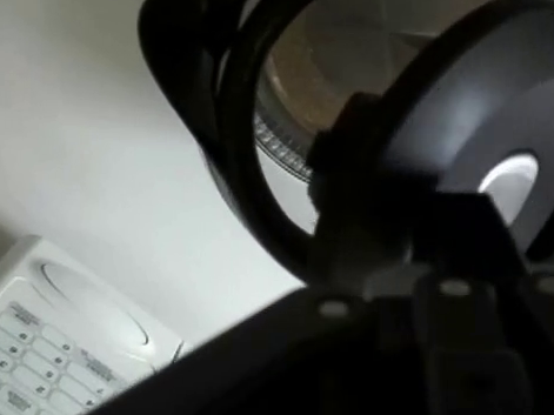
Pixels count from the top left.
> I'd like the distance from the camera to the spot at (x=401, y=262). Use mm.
~178 mm
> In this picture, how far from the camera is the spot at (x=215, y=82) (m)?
~0.228 m
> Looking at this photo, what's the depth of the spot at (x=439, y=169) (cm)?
~17.7 cm
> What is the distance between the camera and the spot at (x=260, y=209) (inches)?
~9.2 in
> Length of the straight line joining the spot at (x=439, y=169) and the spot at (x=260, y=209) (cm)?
~6.9 cm
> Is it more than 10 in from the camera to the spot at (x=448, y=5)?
No
